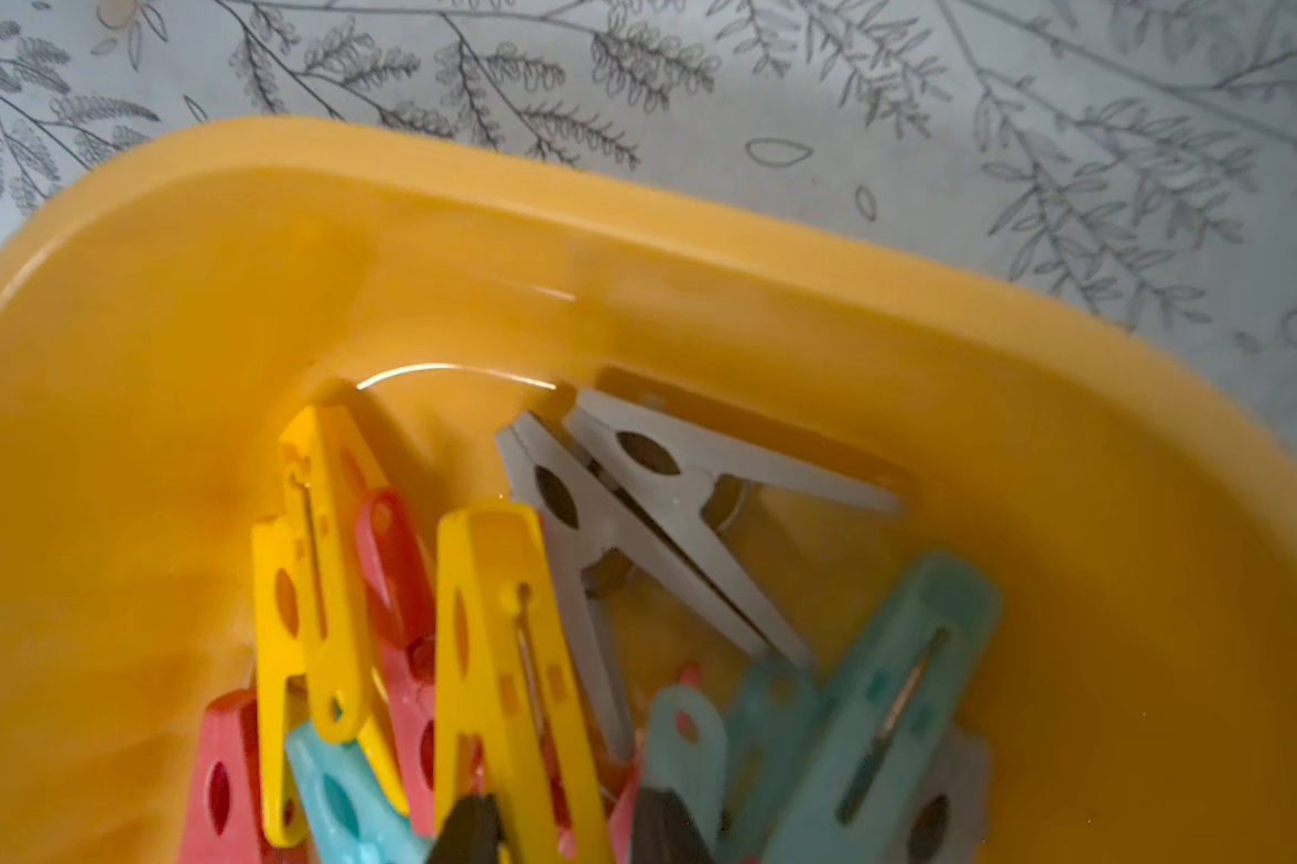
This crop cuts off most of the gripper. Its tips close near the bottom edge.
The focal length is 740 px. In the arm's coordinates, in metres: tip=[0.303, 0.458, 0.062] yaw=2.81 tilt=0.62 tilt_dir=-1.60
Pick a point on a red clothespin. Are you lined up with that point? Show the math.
Red clothespin: at (401, 584)
Where the gripper would land if lowered straight down: (567, 835)
Gap right in the image ≈ -0.034 m
Gap up in the image ≈ 0.026 m
Image right, in the arm's axes = (cos(yaw), sin(yaw)) = (cos(2.81), sin(2.81)) = (-0.946, 0.326)
Image up, in the arm's axes = (-sin(yaw), cos(yaw)) = (-0.326, -0.946)
Move = gap right × image right + gap up × image up = -0.034 × (-0.946, 0.326) + 0.026 × (-0.326, -0.946) = (0.024, -0.036) m
Target = tip + move = (0.303, 0.458) + (0.024, -0.036) = (0.327, 0.422) m
Length of the move = √(0.024² + (-0.036)²) = 0.043 m
Lined up (within 0.02 m)? 0.043 ≥ 0.02, so no
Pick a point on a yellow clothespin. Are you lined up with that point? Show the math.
Yellow clothespin: at (321, 684)
Where the gripper would land if lowered straight down: (567, 835)
Gap right in the image ≈ -0.049 m
Gap up in the image ≈ 0.010 m
Image right, in the arm's axes = (cos(yaw), sin(yaw)) = (cos(2.81), sin(2.81)) = (-0.946, 0.326)
Image up, in the arm's axes = (-sin(yaw), cos(yaw)) = (-0.326, -0.946)
Move = gap right × image right + gap up × image up = -0.049 × (-0.946, 0.326) + 0.010 × (-0.326, -0.946) = (0.043, -0.025) m
Target = tip + move = (0.303, 0.458) + (0.043, -0.025) = (0.346, 0.433) m
Length of the move = √(0.043² + (-0.025)²) = 0.050 m
Lined up (within 0.02 m)? 0.050 ≥ 0.02, so no
